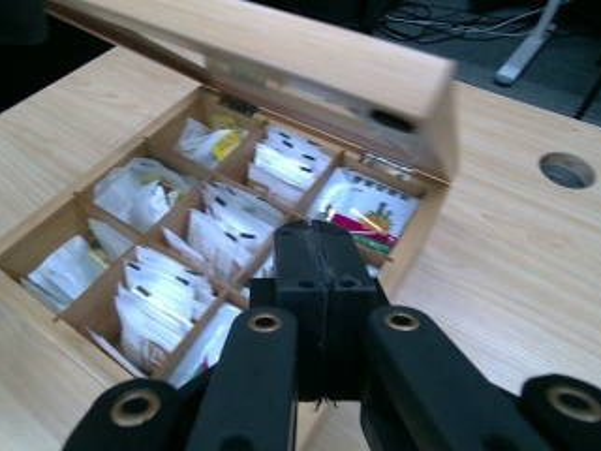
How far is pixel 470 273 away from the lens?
0.332 meters

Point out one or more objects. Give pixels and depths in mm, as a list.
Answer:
- box [66,233]: 283 mm

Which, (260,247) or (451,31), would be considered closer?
(260,247)

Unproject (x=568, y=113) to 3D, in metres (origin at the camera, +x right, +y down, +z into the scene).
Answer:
(0.958, -0.402, 1.519)

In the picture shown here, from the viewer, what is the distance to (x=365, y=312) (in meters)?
0.082

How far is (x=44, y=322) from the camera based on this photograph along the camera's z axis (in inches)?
8.66

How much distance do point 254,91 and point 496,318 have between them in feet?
0.825

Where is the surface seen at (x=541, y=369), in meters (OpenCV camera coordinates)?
(0.164, 0.098, 0.288)

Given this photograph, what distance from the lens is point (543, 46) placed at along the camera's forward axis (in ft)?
5.875

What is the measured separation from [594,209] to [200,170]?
344mm

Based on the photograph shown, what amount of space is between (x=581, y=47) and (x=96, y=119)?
204.4 cm

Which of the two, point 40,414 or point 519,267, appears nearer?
point 40,414

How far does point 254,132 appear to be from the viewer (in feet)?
1.049

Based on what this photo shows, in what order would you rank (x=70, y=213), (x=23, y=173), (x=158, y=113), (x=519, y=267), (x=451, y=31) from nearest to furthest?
(x=70, y=213) < (x=519, y=267) < (x=23, y=173) < (x=158, y=113) < (x=451, y=31)

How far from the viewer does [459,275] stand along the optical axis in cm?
33.1

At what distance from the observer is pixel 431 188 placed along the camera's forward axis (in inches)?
11.23

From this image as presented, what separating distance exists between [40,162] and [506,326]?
447 mm

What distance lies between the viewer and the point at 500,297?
1.048 ft
